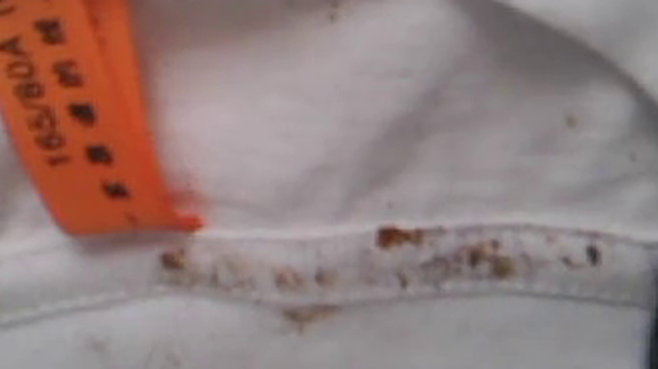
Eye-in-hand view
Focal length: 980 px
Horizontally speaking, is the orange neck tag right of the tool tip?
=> No
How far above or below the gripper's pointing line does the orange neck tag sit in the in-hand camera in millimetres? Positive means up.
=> 31
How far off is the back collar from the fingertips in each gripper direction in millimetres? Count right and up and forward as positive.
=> [1, 3, -3]
